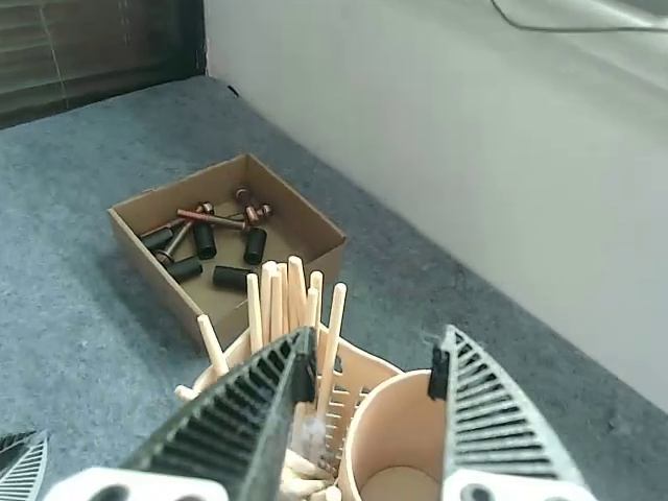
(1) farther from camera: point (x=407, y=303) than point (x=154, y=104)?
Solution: no
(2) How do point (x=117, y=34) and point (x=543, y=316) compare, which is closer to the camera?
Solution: point (x=543, y=316)
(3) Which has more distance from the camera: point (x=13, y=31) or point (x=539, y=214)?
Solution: point (x=13, y=31)
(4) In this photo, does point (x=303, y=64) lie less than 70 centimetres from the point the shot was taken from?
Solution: yes
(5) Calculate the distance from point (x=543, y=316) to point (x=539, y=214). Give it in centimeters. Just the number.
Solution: 11.1
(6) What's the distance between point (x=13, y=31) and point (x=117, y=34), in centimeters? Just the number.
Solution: 11.5
